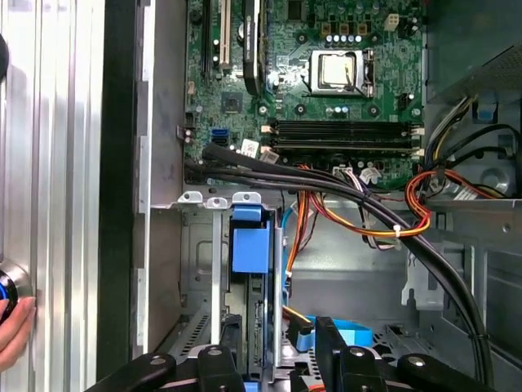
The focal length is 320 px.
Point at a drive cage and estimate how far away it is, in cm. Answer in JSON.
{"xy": [196, 270], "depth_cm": 34.5}
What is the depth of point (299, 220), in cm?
27.7
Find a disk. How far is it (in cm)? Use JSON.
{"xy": [249, 246], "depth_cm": 19.2}
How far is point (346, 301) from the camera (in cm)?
34.4
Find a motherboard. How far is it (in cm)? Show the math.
Location: (326, 91)
Opposite edges: (186, 94), (421, 94)
Size in the image = 421 − 186 = 235 px
True size ≈ 24.4 cm
Distance = focal length × true size ÷ size in the image = 320 × 24.4 ÷ 235 = 33.2 cm
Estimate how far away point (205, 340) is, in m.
0.264
